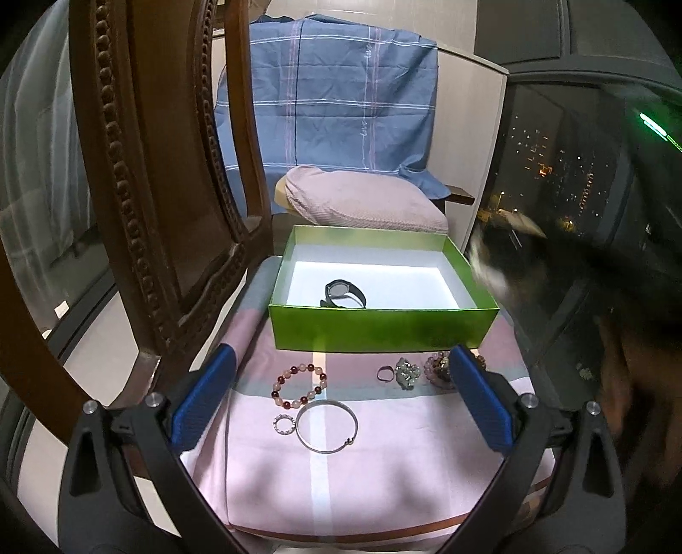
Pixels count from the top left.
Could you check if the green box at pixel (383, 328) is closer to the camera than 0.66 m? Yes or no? Yes.
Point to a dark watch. (342, 294)
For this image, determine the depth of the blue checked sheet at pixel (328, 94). Maybe 0.891 m.
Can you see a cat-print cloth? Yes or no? No.
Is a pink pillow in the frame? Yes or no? Yes.
